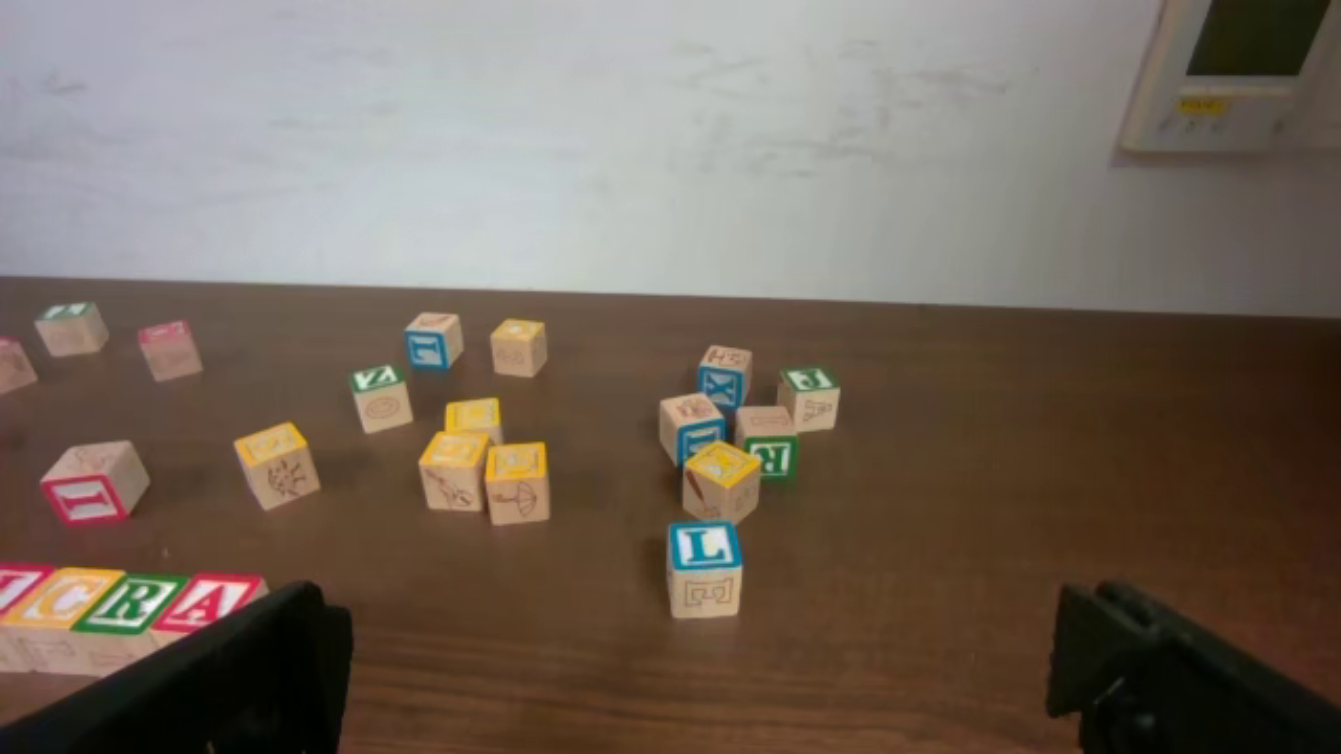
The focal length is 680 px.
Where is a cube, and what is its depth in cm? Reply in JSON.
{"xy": [705, 562], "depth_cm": 29.4}
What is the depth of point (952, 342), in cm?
55.0
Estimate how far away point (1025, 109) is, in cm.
53.2
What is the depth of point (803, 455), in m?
0.41
